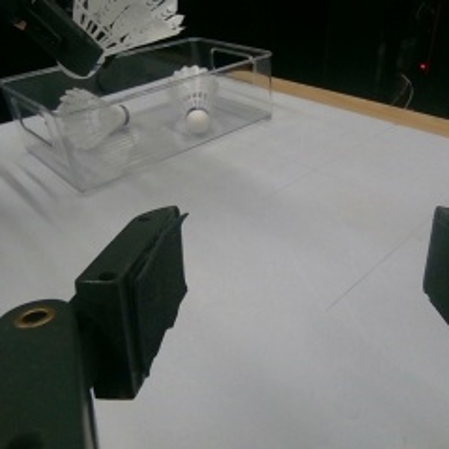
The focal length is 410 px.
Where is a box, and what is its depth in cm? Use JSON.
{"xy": [105, 135], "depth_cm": 35.7}
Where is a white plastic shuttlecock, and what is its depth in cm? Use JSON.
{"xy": [195, 85], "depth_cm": 40.1}
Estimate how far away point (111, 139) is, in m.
0.363
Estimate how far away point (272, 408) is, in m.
0.197
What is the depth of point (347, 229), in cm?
31.1
